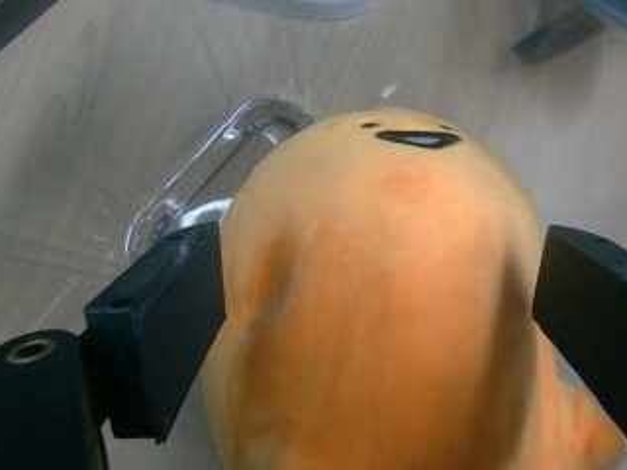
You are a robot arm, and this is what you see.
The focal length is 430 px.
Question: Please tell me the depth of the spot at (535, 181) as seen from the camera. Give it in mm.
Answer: 221

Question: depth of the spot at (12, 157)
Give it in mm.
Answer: 240

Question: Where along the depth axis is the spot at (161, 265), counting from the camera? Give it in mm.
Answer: 83

